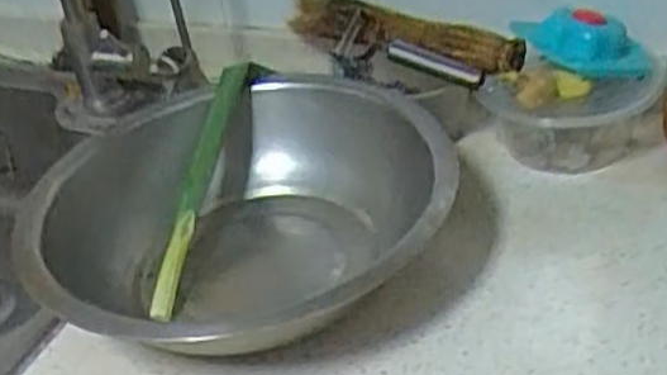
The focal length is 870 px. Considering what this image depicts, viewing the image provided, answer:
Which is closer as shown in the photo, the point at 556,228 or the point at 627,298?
the point at 627,298

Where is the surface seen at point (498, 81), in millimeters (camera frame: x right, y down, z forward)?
(143, -92, 750)

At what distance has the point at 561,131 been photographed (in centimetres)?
75.9

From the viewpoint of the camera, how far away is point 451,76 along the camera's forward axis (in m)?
0.76

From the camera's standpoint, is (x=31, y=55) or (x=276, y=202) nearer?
(x=276, y=202)

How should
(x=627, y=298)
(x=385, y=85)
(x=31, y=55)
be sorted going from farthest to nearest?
(x=31, y=55) > (x=385, y=85) > (x=627, y=298)

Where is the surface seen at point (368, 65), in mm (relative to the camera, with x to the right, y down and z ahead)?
(33, -115, 819)

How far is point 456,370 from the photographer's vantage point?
616mm

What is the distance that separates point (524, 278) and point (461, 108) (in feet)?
0.61

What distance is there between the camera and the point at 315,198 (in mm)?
813

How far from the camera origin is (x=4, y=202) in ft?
4.18

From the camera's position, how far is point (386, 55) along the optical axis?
0.79 m

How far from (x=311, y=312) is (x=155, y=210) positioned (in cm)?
24.0

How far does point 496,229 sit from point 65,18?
64.7cm

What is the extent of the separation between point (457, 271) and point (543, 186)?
132 millimetres

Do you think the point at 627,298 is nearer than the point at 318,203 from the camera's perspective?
Yes

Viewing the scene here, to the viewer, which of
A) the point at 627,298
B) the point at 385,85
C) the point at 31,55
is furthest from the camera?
the point at 31,55

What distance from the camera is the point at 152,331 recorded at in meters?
0.56

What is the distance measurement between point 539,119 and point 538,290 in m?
0.16

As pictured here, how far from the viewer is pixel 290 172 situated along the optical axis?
32.02 inches

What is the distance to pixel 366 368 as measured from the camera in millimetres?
637

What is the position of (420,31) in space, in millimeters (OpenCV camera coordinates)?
(77, -137, 759)

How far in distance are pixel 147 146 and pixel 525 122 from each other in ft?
1.07
